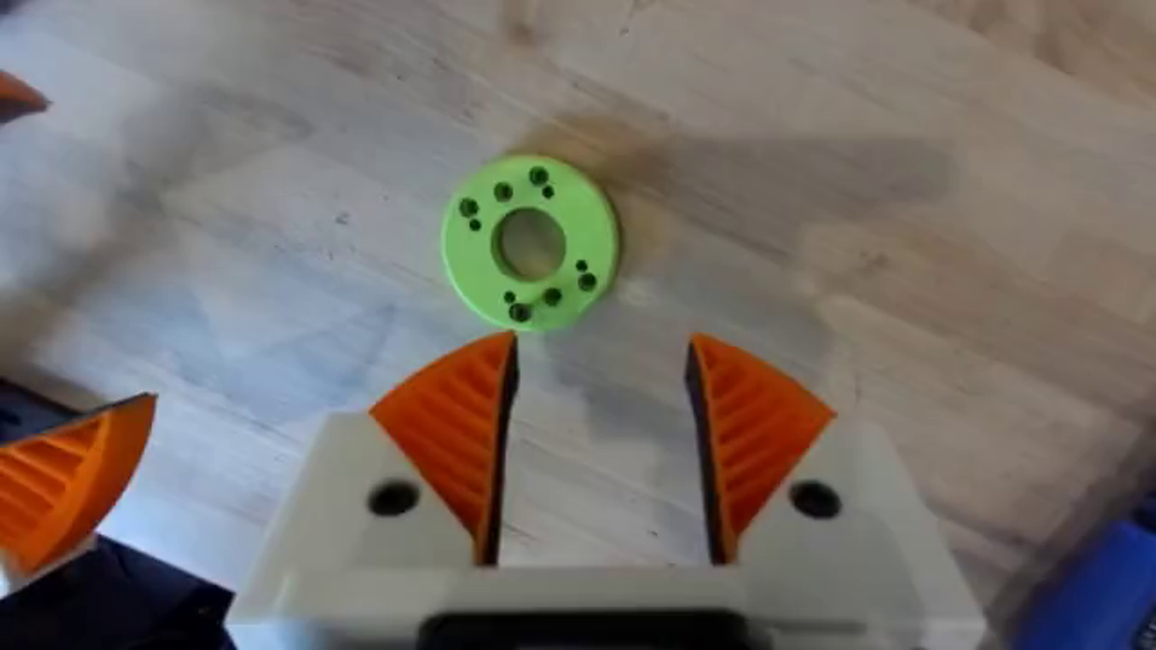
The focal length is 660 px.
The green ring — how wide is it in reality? Something like 9 centimeters.
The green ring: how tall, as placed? It's 2 centimeters tall.
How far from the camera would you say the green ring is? It's 33 centimeters away.
